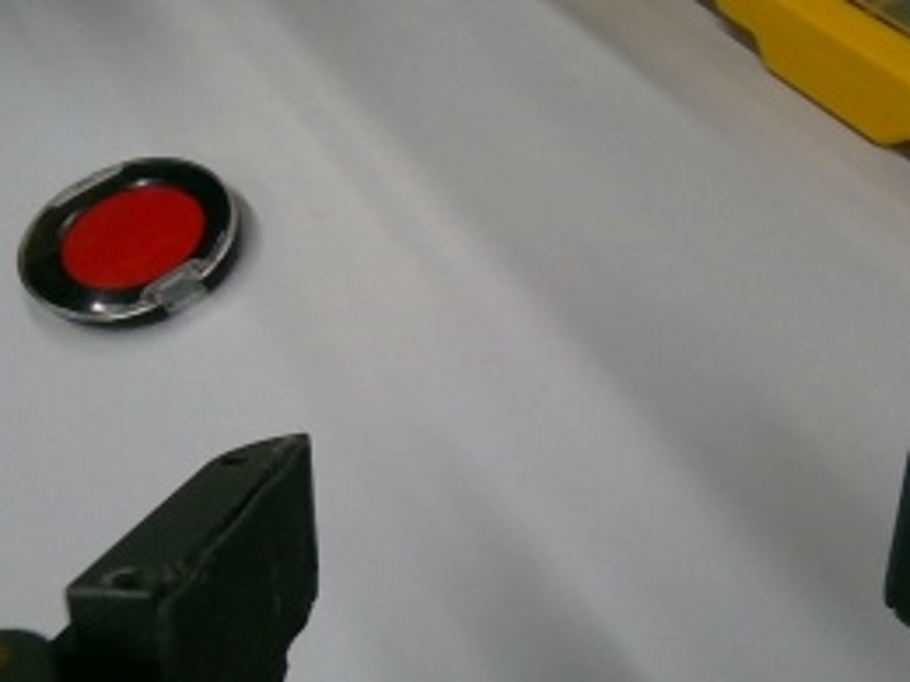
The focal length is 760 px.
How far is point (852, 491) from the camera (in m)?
0.17
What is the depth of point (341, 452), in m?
0.19
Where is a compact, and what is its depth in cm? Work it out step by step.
Position in the image: (127, 250)
Edge pixels: (26, 279), (236, 209)
Span in pixels = sqrt((236 - 26)^2 + (279 - 209)^2) = 221 px
Real span ≈ 6.1 cm
Depth = focal length * real span / span in pixels = 760 * 6.1 / 221 = 21.0 cm
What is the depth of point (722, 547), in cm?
16.9
